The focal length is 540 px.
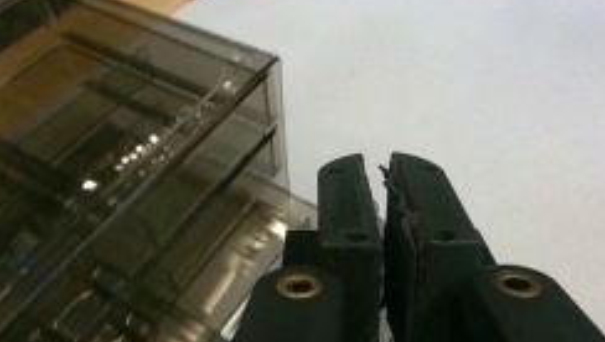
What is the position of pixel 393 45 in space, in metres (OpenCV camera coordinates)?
(0.065, -0.090, 0.386)

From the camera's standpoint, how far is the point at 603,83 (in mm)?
358

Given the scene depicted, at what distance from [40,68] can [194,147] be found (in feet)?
0.417

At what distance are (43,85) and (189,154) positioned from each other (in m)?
0.126

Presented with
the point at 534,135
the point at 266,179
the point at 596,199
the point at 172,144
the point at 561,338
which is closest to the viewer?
the point at 561,338

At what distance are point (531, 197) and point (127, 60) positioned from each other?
22.5 centimetres

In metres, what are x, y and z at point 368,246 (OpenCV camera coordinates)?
(0.010, 0.011, 0.079)

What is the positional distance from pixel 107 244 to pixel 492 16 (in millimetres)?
345

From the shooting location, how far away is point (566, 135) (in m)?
0.328

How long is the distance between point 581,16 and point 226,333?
1.164ft

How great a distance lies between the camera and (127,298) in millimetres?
191

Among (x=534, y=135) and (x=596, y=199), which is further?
(x=534, y=135)

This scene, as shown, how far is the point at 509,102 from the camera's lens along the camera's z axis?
0.347 metres

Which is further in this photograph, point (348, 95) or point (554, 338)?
point (348, 95)

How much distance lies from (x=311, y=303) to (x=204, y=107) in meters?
0.137

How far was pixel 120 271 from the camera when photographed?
0.174 metres

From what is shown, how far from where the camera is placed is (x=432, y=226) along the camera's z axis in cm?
8.0

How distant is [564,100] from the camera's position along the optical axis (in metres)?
0.348

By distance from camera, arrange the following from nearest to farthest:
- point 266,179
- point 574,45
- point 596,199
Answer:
point 266,179, point 596,199, point 574,45

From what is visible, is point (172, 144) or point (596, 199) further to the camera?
point (596, 199)

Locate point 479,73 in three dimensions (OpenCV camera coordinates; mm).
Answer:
(122, -67, 365)

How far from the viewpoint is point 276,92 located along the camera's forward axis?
0.226 m

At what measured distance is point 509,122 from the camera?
335mm
